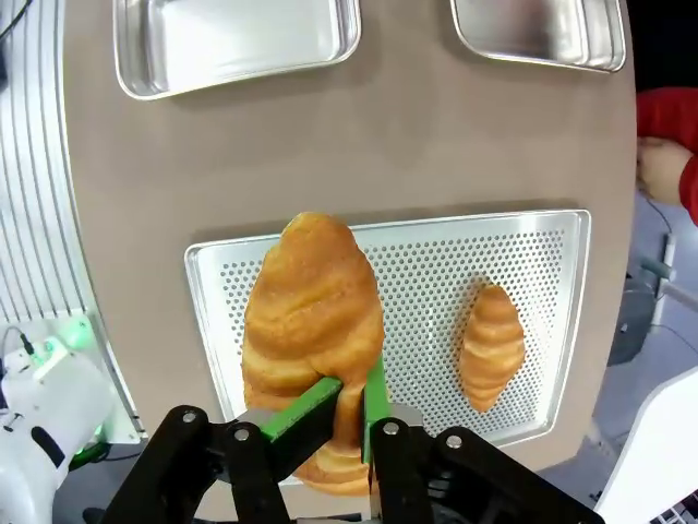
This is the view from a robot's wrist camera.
Camera-to-point (260,368) range?
[A] 23.3 cm [B] 42.4 cm [C] 7.0 cm [D] 12.8 cm
D
depth of point (558,283)
[A] 39.6 cm [B] 18.2 cm
A
Tell me which of point (58,293) and point (137,185) sits nearer to the lens.
[A] point (58,293) [B] point (137,185)
B
From the camera's viewpoint, is point (357,316) closer in than point (549,210)?
[A] No [B] Yes
B
What's the depth of point (121,277) in this frame?
[A] 15.9 cm [B] 34.0 cm [C] 7.5 cm
B
